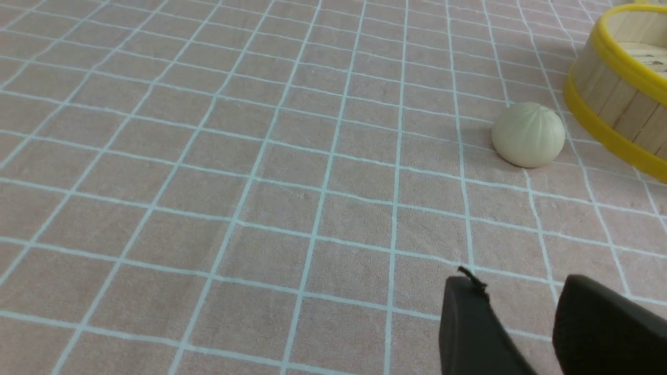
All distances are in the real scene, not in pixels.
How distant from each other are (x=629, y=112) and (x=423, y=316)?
25.1 cm

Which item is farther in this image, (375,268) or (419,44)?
(419,44)

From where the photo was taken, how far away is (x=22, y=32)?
1.298 ft

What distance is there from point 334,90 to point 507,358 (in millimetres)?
343

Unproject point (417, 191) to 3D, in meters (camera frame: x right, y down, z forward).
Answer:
(0.056, -0.001, 0.327)

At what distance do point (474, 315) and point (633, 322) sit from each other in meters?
0.032

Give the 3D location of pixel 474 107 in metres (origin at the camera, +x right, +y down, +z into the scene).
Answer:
(0.122, -0.076, 0.416)

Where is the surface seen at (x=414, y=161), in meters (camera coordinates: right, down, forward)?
(0.058, -0.024, 0.351)

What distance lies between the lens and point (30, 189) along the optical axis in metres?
0.277

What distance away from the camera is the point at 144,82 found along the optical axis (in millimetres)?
371

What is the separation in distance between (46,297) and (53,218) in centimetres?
5.4

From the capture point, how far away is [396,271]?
10.83 inches

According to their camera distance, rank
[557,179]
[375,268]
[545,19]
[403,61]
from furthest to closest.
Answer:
[545,19] → [403,61] → [557,179] → [375,268]

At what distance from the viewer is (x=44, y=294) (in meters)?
0.232

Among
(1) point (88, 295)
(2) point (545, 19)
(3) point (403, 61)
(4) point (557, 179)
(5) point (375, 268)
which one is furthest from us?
(2) point (545, 19)

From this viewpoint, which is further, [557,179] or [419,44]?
[419,44]

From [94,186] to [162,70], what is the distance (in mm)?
139

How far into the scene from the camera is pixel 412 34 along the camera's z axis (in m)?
0.504

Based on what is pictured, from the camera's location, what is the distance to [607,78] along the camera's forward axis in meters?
0.381

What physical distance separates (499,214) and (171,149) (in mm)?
229

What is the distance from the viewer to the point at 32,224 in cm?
26.0

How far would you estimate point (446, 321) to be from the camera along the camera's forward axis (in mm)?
111

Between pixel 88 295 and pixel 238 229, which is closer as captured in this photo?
pixel 88 295
